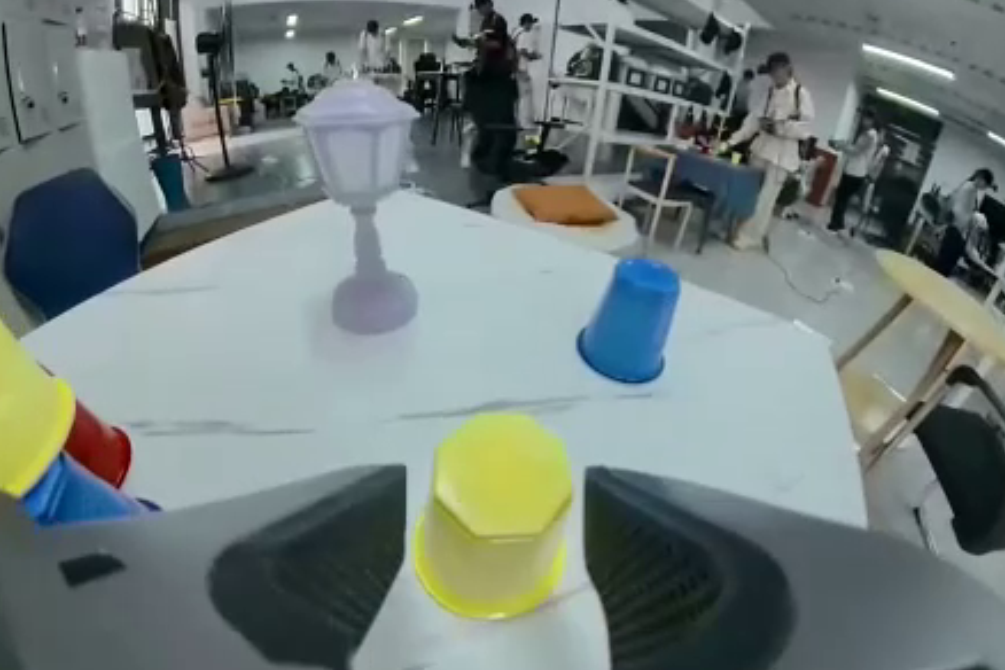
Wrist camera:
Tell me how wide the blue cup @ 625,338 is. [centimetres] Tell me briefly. Just about 5.1 centimeters.
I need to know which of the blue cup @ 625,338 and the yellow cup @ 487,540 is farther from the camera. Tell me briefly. Farther: the blue cup
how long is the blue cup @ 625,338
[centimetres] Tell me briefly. It measures roughly 9.0 centimeters.
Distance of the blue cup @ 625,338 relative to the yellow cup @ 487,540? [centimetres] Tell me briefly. Just about 17.5 centimeters.
